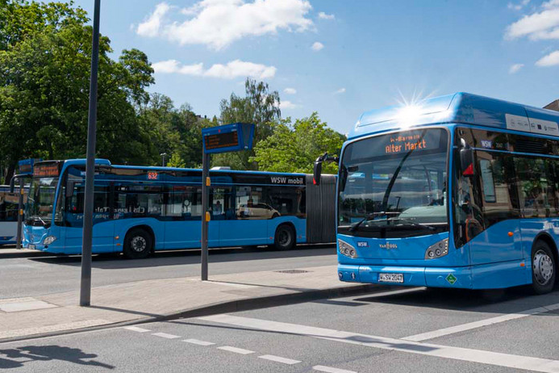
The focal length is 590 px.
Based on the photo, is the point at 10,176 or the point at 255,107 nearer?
the point at 10,176

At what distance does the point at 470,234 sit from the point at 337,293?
300cm

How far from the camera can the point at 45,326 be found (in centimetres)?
803

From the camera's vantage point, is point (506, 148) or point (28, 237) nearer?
point (506, 148)

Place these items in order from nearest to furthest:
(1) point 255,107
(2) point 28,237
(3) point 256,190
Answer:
(2) point 28,237 → (3) point 256,190 → (1) point 255,107

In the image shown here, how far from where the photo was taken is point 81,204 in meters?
18.2

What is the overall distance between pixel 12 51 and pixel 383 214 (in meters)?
30.5

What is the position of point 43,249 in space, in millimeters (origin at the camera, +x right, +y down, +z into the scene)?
(-7250, 1918, 18103)

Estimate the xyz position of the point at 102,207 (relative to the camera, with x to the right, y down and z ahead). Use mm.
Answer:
(-5606, 653, 18722)

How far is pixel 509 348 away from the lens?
644 centimetres

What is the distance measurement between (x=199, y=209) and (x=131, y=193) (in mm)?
2722

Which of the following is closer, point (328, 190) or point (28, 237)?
point (28, 237)

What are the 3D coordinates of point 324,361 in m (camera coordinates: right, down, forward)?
(0.46, 1.77, 5.96)

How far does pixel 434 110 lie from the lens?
980cm

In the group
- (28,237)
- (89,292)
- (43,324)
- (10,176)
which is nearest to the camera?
(43,324)

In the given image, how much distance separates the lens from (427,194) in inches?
370

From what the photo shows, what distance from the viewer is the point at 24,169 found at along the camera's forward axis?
2005 cm

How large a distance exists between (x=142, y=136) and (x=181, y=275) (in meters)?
24.0

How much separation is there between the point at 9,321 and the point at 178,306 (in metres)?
2.44

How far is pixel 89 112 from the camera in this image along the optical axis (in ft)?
32.5

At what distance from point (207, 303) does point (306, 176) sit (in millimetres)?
15994

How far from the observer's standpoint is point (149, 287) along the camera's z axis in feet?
38.6

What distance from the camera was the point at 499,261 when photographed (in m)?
9.60
